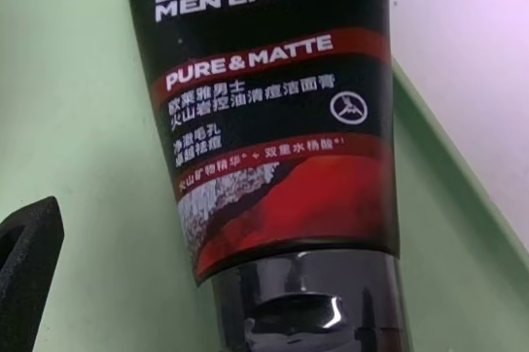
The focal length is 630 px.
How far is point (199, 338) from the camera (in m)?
0.175
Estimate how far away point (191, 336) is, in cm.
17.5
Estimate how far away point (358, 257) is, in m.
0.135
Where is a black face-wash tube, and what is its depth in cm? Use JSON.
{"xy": [275, 114], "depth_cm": 14.8}
